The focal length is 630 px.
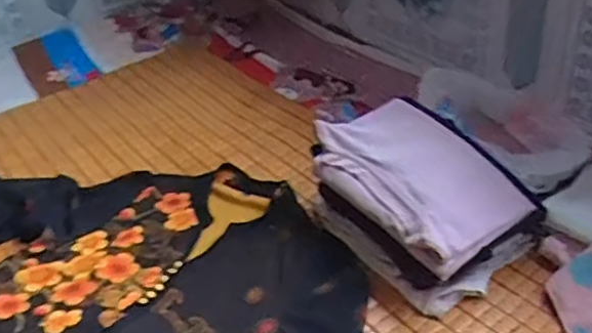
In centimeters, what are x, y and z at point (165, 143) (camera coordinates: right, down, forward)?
(-25.5, -4.4, 122.7)

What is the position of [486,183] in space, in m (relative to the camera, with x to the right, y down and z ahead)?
(0.261, 0.024, 0.852)

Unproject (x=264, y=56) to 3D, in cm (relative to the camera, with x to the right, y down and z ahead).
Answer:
(-7.5, -26.0, 148.0)

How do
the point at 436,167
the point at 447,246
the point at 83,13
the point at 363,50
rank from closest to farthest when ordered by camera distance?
the point at 447,246
the point at 436,167
the point at 363,50
the point at 83,13

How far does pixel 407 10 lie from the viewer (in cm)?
130.1

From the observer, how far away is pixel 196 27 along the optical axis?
180.0 centimetres

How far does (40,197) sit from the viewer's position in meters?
1.047

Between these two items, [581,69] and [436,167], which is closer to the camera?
[436,167]

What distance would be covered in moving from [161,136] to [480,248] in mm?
699

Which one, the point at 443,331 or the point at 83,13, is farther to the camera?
the point at 83,13

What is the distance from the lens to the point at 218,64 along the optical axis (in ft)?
4.886

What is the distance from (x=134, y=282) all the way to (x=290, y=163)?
14.05 inches

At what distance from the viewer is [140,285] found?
90.6 centimetres

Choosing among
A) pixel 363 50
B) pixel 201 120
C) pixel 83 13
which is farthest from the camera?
pixel 83 13

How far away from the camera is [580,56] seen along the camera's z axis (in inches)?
39.02

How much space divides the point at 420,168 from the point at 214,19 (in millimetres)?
929

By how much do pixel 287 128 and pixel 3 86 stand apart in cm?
71.1

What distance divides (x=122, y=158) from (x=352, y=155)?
0.514m

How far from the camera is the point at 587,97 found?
1.004 metres

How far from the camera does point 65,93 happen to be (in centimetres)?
144.3

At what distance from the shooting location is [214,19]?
1.607 m

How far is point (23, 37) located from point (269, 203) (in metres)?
0.918
